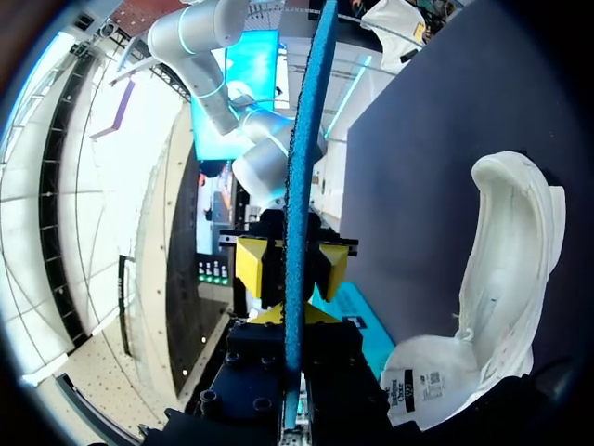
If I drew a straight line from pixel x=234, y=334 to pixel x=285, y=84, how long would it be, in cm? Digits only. 431.5
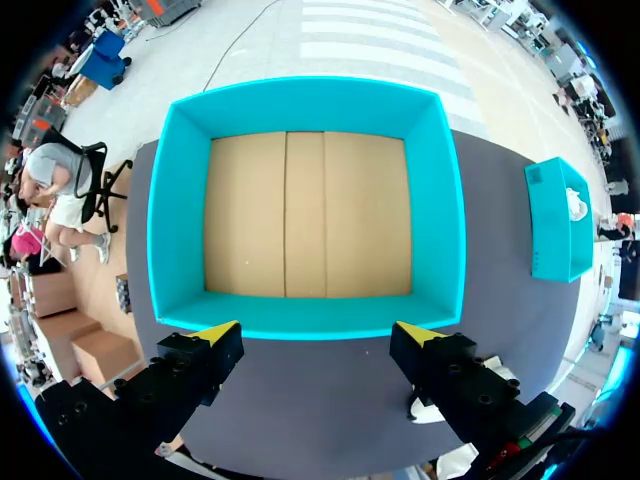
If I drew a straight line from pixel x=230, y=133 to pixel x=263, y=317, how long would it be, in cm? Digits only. 30.9
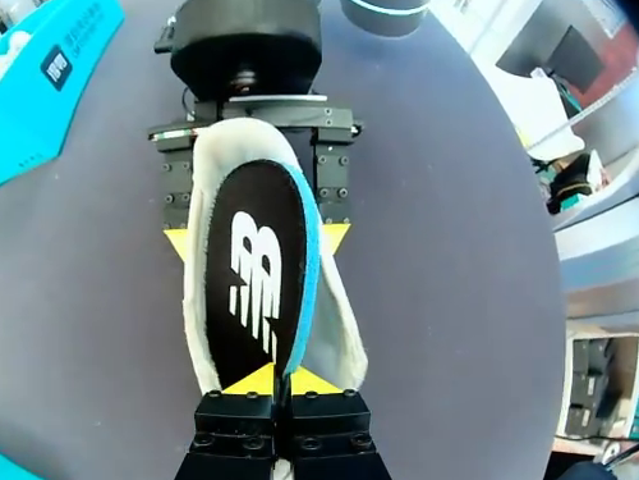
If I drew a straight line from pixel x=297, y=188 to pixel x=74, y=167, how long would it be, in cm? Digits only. 28.3
